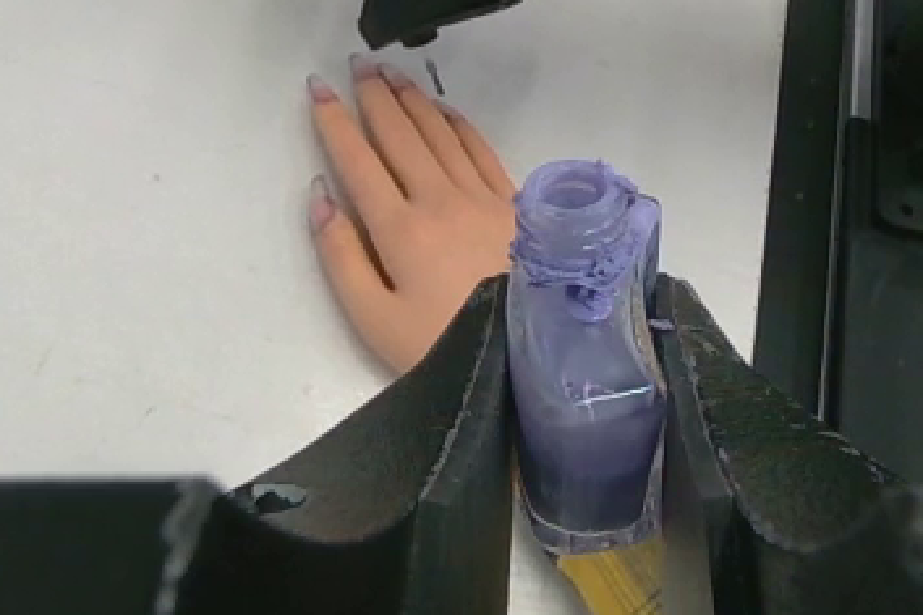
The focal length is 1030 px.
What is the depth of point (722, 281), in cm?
45.1
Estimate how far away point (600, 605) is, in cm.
34.1
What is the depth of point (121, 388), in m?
0.371
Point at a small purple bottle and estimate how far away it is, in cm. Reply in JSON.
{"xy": [584, 252], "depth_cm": 11.6}
